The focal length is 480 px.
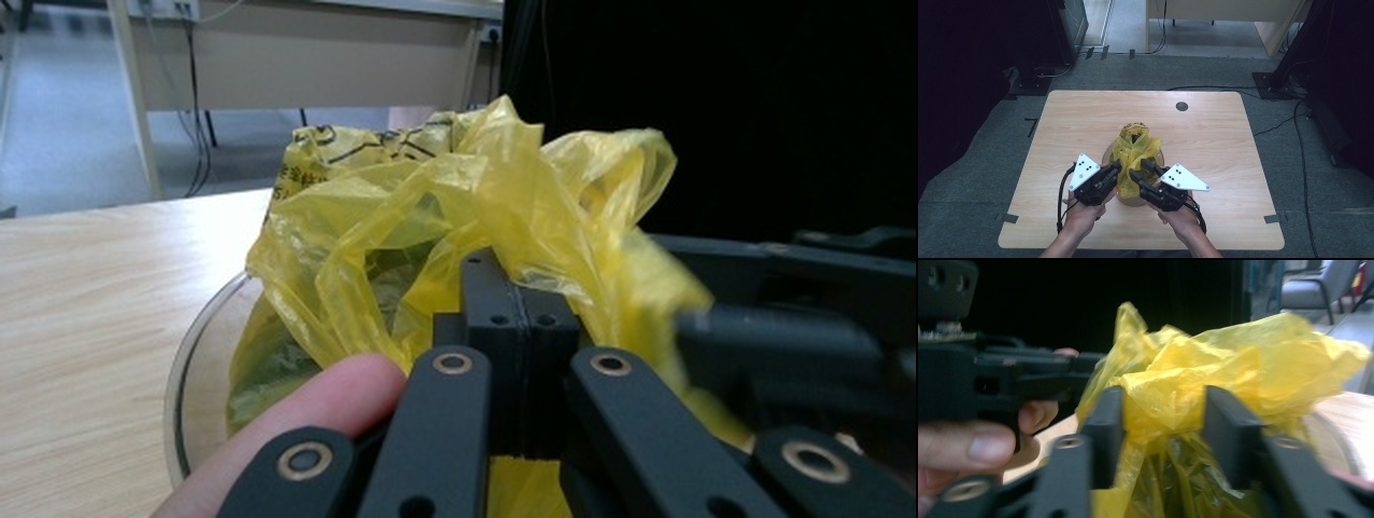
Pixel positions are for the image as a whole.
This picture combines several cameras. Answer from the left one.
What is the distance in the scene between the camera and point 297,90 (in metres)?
1.556

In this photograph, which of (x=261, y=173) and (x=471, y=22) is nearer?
(x=471, y=22)

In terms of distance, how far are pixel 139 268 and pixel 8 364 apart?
0.364 ft

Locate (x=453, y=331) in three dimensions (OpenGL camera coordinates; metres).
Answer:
(-0.001, -0.014, -0.092)

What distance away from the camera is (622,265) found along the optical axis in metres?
0.109

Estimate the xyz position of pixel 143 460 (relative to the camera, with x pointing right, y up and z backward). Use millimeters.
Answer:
(-176, -113, -264)

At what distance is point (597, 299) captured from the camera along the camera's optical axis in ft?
0.316

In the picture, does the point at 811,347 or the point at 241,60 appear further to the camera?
the point at 241,60

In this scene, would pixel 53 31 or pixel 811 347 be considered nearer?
pixel 811 347

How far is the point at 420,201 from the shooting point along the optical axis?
0.429 feet

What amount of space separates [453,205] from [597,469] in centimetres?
7.7

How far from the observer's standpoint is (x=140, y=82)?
4.347 ft

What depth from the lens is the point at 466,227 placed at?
129 mm

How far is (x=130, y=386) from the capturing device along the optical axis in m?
0.301

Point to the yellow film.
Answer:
(455, 204)

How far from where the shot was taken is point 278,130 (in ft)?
7.145

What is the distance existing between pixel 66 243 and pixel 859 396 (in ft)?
1.688

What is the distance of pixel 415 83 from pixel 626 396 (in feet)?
5.934
